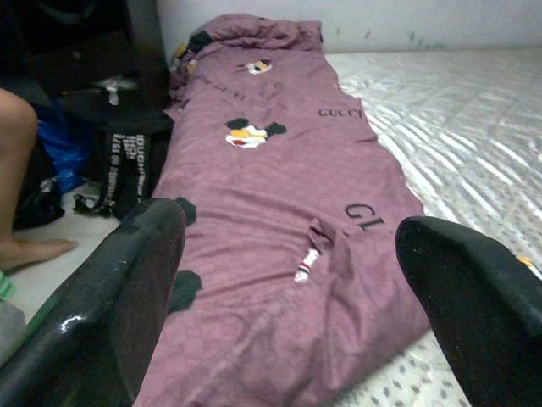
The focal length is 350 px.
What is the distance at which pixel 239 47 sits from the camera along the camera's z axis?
1.240 metres

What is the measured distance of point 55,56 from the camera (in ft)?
3.049

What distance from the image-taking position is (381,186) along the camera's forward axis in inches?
21.90

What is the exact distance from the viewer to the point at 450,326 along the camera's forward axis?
0.075 meters

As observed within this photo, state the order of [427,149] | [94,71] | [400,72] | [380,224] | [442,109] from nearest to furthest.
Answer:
1. [380,224]
2. [427,149]
3. [442,109]
4. [94,71]
5. [400,72]

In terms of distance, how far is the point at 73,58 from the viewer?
3.082 ft

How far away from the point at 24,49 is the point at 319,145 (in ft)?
2.767

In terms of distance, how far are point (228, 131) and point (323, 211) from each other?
0.344 m

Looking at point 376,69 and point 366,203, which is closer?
point 366,203

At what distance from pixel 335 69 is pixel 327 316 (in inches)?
41.53

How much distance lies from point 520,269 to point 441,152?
27.73 inches

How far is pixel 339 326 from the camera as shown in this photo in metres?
0.306

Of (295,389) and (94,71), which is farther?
(94,71)

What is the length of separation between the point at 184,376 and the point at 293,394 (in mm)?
90

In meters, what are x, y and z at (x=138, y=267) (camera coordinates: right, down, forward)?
(-0.026, 0.012, 0.067)

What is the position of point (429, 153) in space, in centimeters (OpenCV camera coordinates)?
(31.8, -10.0, 68.9)

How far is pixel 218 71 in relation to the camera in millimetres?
1056

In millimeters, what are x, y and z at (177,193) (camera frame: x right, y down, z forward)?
(-157, -16, 564)

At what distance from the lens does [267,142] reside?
704 mm

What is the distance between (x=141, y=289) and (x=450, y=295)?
6.6 centimetres

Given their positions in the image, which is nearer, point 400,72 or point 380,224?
point 380,224

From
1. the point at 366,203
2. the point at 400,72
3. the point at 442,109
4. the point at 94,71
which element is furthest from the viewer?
the point at 400,72

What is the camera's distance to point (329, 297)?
32.4cm
